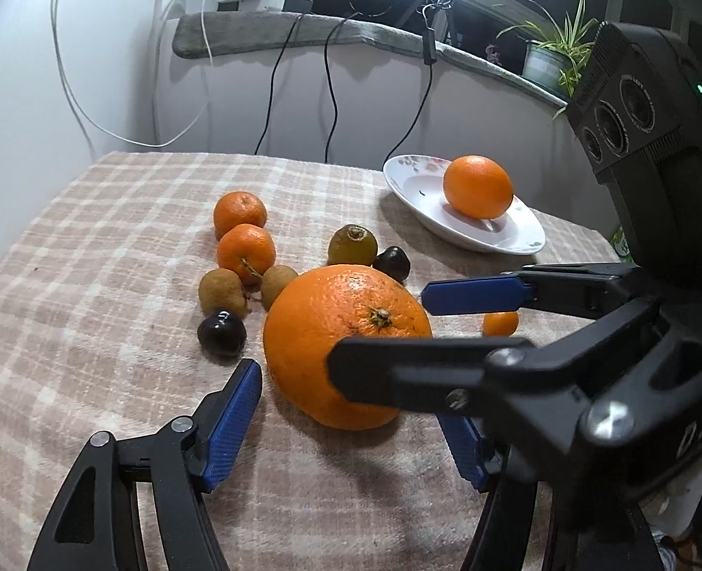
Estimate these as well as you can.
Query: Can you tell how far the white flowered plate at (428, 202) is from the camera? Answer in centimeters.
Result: About 30.5 centimeters
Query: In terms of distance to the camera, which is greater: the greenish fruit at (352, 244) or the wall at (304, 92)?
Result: The wall
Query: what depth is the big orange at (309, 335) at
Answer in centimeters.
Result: About 10.6 centimeters
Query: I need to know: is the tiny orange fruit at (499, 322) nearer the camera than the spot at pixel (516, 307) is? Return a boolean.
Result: False
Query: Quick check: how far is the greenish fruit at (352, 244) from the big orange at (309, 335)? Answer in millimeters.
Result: About 101 millimeters
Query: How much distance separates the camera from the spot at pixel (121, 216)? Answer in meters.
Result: About 0.204 meters
